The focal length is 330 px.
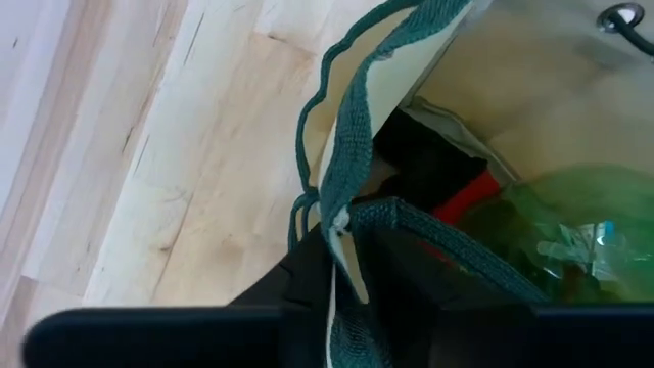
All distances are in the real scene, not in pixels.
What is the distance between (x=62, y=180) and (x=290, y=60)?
6.70 inches

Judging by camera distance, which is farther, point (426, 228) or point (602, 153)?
point (602, 153)

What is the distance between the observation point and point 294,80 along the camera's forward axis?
8.45 inches

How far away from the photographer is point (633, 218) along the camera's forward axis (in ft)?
0.689

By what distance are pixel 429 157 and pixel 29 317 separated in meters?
0.284

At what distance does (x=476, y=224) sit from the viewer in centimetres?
21.2

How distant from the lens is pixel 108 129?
217 millimetres

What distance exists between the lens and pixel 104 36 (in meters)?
0.216

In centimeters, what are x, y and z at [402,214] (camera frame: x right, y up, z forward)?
(2.2, -0.9, 9.5)

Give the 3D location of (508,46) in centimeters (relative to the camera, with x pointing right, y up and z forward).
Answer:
(11.8, 8.8, 21.2)

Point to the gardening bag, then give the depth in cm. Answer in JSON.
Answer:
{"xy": [352, 221], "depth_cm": 9.1}

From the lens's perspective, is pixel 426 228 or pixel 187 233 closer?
pixel 426 228

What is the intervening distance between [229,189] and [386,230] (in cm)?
14.6

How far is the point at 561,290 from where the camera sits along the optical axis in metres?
0.203

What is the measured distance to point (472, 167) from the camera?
0.211m

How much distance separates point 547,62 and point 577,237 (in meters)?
0.114

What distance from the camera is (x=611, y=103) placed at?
0.698 feet

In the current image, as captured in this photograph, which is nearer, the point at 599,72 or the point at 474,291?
the point at 474,291
